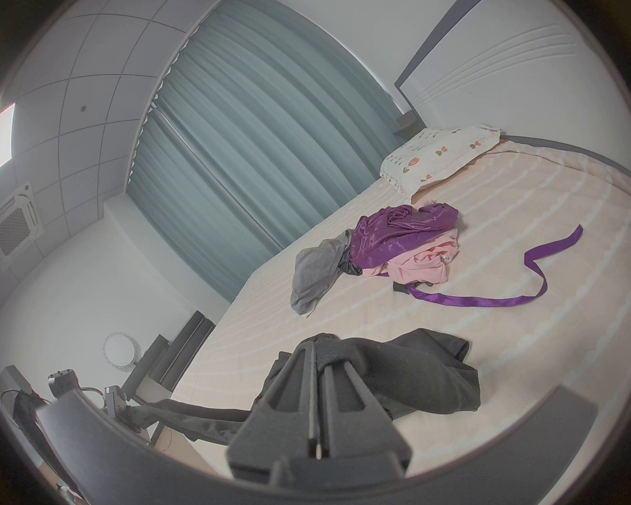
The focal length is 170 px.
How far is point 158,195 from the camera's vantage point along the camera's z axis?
6.057ft

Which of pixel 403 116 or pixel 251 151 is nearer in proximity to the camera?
pixel 403 116

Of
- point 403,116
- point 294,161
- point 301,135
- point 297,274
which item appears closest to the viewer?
point 297,274

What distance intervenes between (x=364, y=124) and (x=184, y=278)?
120.46 inches

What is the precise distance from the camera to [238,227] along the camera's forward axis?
1885 millimetres

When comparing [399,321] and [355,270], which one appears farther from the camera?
[355,270]

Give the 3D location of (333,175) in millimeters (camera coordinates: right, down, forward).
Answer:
(155, -673, 1444)

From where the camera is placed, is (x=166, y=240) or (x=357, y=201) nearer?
(x=357, y=201)

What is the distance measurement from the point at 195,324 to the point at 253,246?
1553mm

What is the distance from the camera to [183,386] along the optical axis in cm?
69.9

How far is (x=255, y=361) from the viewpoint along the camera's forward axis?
1.607 ft

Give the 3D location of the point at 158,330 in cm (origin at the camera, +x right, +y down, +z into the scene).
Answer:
(-231.4, 114.6, 187.5)

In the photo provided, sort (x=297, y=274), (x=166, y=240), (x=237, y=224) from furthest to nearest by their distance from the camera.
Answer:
(x=166, y=240), (x=237, y=224), (x=297, y=274)

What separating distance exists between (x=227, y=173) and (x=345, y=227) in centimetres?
143.5

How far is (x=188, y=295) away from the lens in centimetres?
226.5

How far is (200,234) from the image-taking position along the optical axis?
80.52 inches

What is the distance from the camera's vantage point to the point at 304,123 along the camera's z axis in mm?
1253

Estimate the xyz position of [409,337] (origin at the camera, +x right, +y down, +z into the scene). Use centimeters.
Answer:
(13.4, 12.0, 21.3)

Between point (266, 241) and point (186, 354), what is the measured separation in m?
1.934

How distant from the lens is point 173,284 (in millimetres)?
2136

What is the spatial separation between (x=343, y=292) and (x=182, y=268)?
9.481ft

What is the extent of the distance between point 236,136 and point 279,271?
4.440ft

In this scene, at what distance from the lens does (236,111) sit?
4.068ft
